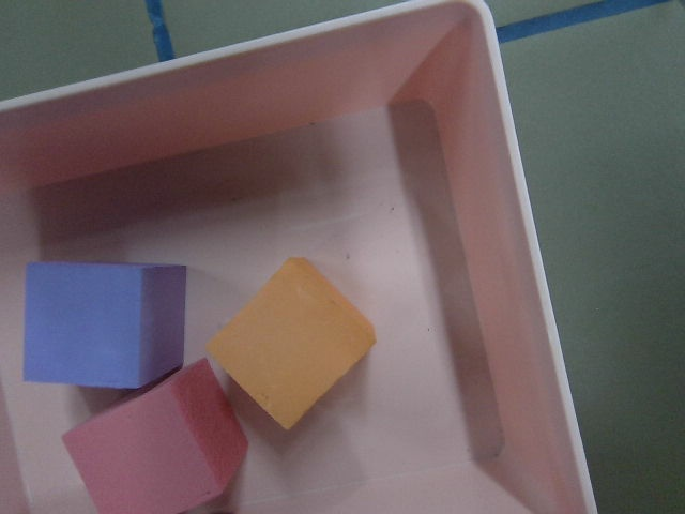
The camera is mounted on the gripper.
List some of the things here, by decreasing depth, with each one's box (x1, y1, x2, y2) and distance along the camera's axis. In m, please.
- pink plastic bin: [0, 0, 596, 514], 0.302 m
- blue cube: [24, 262, 186, 389], 0.249 m
- red cube: [63, 359, 247, 514], 0.248 m

